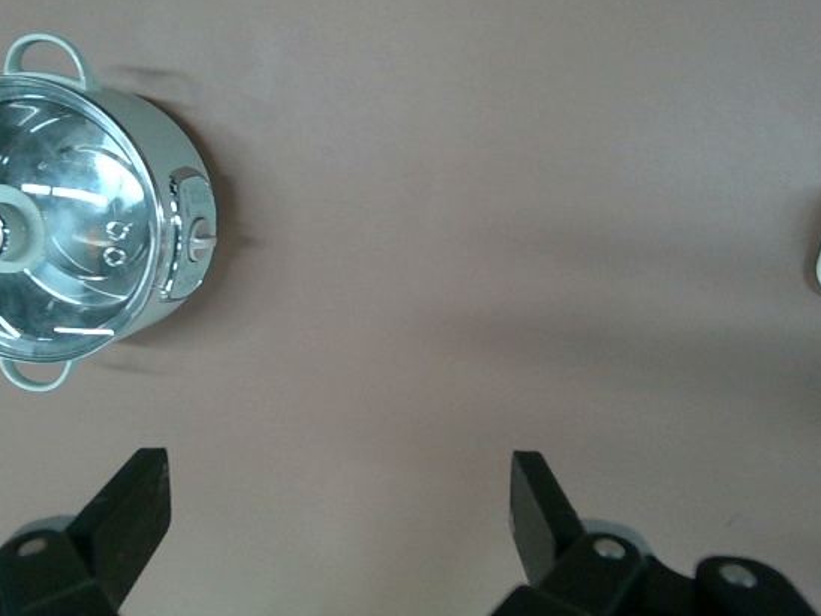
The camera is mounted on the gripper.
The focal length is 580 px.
### offset fingertips→the pot located at [23, 230], gripper frame, all three axes
(in inches) Roughly is fine.
10 in to the left; 2 in up; 11 in forward

